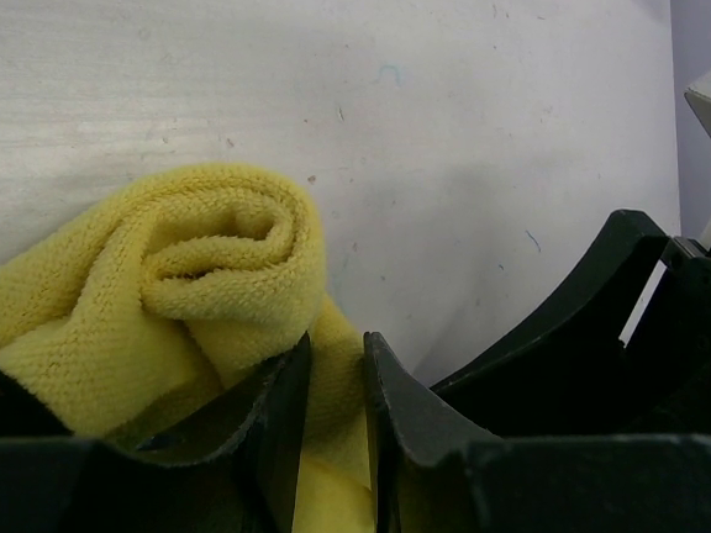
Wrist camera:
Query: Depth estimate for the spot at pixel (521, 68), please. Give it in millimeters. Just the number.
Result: 285
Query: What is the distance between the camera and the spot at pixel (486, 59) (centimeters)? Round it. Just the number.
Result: 26
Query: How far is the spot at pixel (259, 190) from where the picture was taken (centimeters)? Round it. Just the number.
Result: 11
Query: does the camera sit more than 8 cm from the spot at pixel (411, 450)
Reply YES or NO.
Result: NO.
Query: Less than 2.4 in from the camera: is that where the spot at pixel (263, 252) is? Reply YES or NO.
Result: NO.
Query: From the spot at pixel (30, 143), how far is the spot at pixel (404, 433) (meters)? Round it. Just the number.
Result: 0.10
